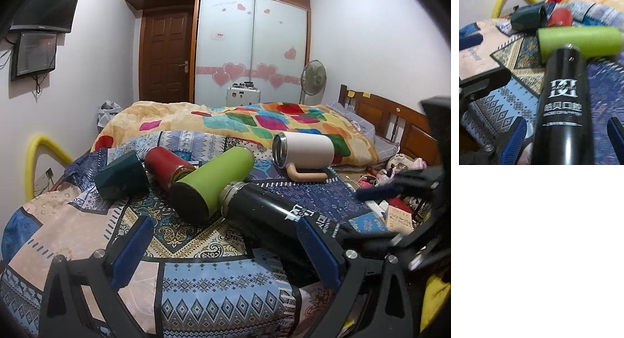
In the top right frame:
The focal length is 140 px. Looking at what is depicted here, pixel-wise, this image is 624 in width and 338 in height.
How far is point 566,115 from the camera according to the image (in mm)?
130

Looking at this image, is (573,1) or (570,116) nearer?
(570,116)

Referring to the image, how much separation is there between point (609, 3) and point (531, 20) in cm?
39.5

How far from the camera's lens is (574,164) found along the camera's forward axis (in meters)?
0.101

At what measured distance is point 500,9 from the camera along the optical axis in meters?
1.227

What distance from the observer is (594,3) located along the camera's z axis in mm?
512

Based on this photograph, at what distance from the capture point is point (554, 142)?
0.116m

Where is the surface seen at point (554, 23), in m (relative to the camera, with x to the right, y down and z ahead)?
(0.023, -0.122, 0.276)

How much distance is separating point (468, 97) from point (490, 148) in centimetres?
4.1

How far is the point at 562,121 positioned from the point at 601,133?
77mm

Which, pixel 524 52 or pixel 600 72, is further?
pixel 524 52

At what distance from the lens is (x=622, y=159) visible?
0.225ft

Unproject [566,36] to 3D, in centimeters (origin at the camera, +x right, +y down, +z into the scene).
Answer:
(4.1, -8.0, 23.3)

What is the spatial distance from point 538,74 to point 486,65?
0.407ft

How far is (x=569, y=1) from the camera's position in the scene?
650 mm

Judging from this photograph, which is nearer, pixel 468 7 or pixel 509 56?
pixel 509 56

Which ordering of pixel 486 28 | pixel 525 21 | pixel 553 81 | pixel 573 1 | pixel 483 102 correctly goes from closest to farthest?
pixel 553 81, pixel 483 102, pixel 525 21, pixel 486 28, pixel 573 1

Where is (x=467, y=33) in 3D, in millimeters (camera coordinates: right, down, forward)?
(-332, -209, 534)

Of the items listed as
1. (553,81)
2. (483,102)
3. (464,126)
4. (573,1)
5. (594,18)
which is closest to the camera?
(553,81)

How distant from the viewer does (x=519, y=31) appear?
0.376 m

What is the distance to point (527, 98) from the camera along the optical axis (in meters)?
0.221

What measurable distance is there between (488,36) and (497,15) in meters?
1.024
